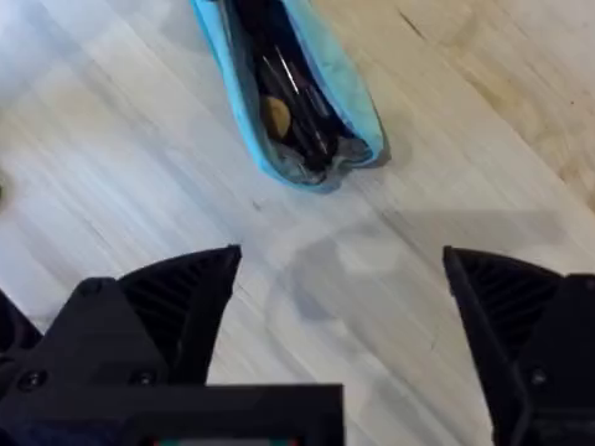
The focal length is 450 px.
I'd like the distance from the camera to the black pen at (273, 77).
14.7in, roughly.
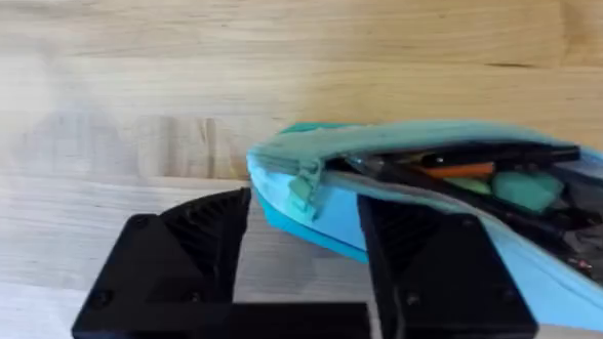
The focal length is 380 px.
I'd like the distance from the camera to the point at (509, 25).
10.3in, roughly.
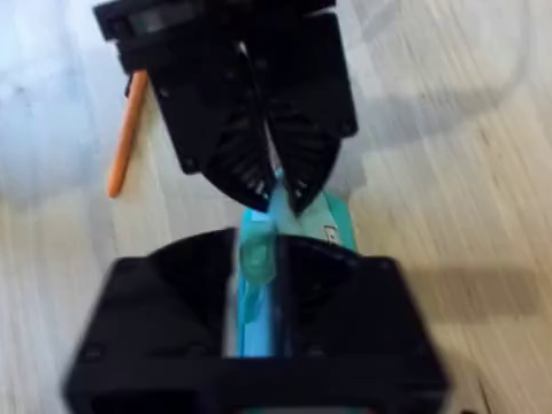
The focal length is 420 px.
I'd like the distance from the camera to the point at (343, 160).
12.3in, roughly.
